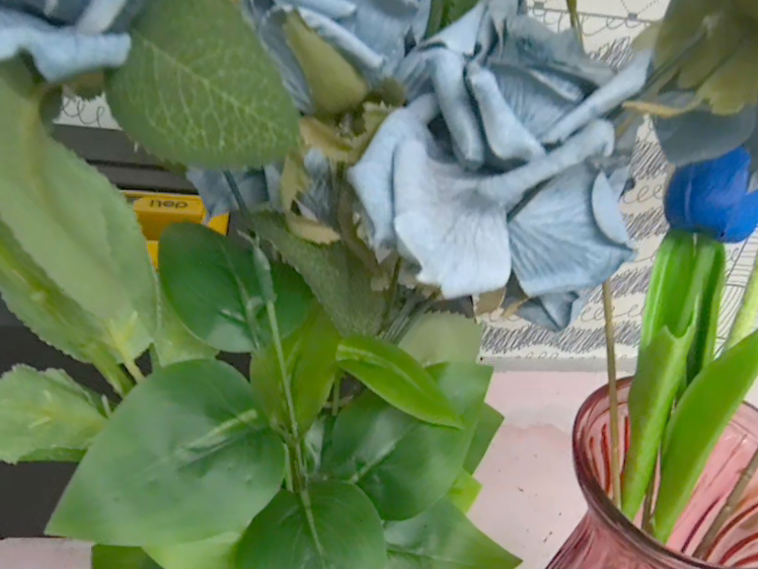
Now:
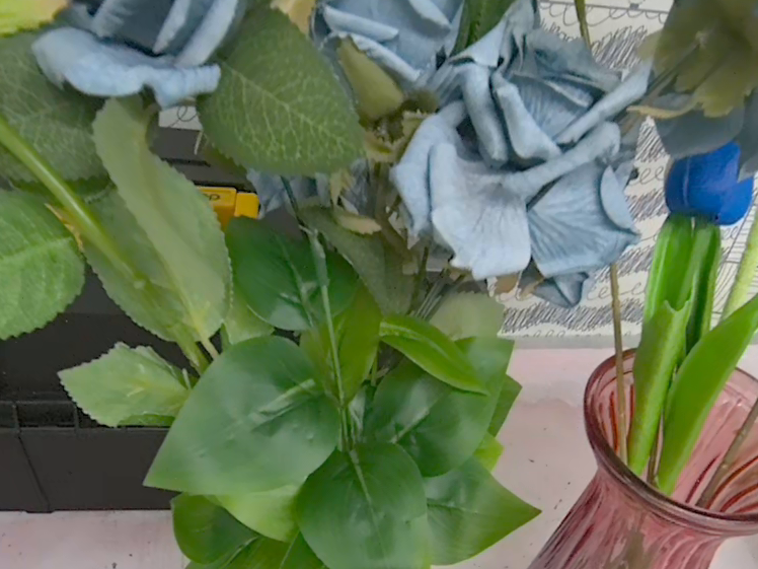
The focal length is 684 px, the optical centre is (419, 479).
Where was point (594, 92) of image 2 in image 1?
[584, 86]
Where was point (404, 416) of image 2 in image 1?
[367, 451]
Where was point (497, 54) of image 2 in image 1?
[473, 40]
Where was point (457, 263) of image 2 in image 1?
[424, 278]
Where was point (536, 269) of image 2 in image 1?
[518, 287]
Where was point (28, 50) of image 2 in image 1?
out of view
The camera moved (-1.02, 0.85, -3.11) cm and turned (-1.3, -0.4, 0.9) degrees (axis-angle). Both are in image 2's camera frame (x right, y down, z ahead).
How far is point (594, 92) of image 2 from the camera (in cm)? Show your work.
Match in image 1: (584, 86)
Lens distortion: small, but non-square pixels can throw off triangulation
Depth by eye: about 21.0 cm
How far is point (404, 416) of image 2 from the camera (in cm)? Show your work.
Match in image 1: (367, 451)
Lens distortion: small
With the camera's turn undone = (367, 451) rotated by (1.3, 0.4, -0.9) degrees = (371, 436)
Shift in x = 371 - 404 = -33 px
Pixels from centre = 371 - 419 = -48 px
Depth = (focal length * move right - pixels from centre * move ahead) / shift = (684 * (-1.02) - (-48) * (-3.11)) / (-33) = (-697.68 - 149.28) / (-33) = -846.96 / (-33) = 25.7 cm
